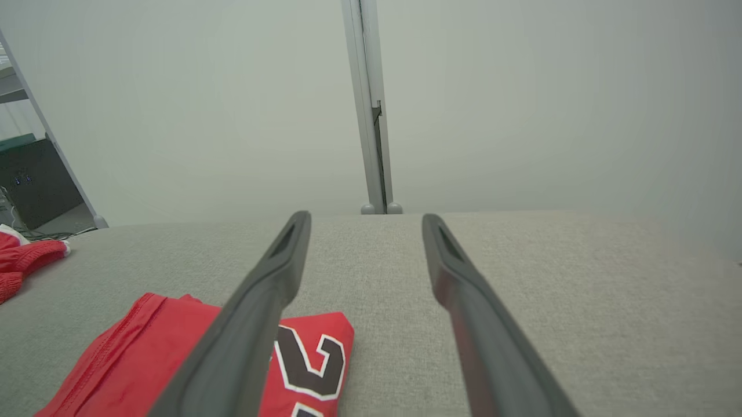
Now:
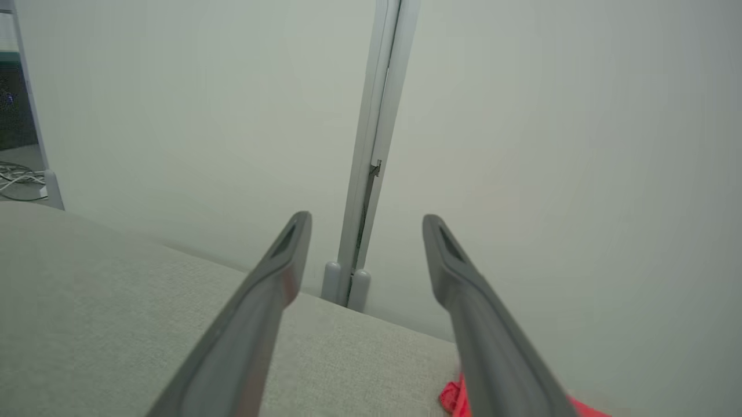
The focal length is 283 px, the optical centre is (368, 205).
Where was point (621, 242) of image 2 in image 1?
[602, 98]
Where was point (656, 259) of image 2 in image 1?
[637, 102]
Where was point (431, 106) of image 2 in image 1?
[407, 38]
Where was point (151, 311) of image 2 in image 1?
[250, 242]
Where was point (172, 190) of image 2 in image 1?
[214, 194]
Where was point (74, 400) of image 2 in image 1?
[228, 289]
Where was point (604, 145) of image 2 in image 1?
[559, 19]
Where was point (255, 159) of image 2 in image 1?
[276, 139]
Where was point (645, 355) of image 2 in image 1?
[658, 193]
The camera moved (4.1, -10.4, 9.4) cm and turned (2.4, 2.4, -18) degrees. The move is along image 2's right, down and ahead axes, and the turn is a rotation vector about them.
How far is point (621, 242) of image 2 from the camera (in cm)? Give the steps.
In image 1: (602, 98)
Lens distortion: too large to triangulate
Depth ≈ 47.5 cm
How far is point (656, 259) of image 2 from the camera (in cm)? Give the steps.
In image 1: (637, 102)
Lens distortion: too large to triangulate
Depth ≈ 46.8 cm
